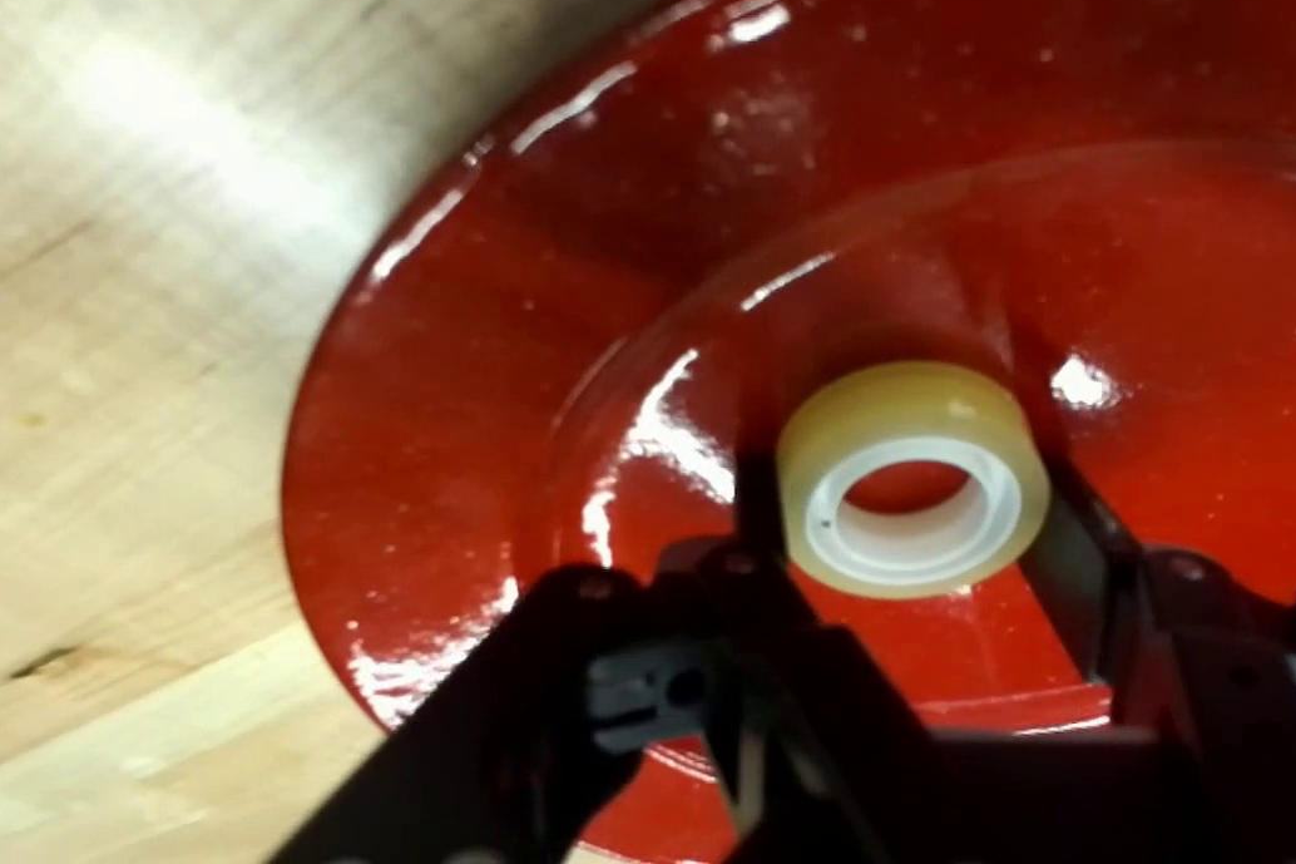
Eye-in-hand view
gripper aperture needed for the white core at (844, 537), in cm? 3.6cm
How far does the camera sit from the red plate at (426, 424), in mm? 149mm
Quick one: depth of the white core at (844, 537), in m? 0.159m
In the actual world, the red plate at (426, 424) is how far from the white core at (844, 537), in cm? 7.2cm
